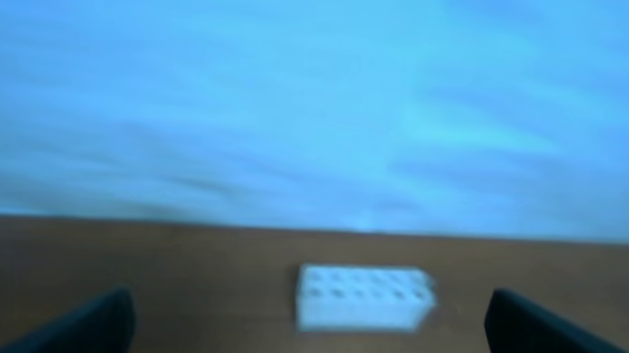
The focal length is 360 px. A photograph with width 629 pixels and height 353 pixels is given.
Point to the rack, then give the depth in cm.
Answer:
[365, 298], 49.1 cm

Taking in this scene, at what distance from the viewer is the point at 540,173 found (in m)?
0.607

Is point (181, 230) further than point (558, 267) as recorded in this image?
No

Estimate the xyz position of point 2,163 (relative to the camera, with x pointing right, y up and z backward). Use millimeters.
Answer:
(-473, 20, -536)

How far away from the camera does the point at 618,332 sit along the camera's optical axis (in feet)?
1.989

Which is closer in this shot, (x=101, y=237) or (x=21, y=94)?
(x=21, y=94)

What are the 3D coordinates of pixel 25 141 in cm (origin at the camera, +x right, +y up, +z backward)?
(-41.6, 5.1, -50.8)

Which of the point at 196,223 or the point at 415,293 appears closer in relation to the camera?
the point at 415,293

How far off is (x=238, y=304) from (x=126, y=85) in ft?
1.137

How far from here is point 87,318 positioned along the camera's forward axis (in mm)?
77

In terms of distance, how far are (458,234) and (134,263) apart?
0.589 m

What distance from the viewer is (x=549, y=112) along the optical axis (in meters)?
0.518

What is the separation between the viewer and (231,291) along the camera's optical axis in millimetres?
562

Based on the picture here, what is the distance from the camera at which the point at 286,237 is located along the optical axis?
2.134 ft

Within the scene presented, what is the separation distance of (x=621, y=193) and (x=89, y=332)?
83.4 cm

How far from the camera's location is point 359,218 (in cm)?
66.2

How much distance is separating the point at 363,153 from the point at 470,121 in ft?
0.526

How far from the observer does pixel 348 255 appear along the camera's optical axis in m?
0.640
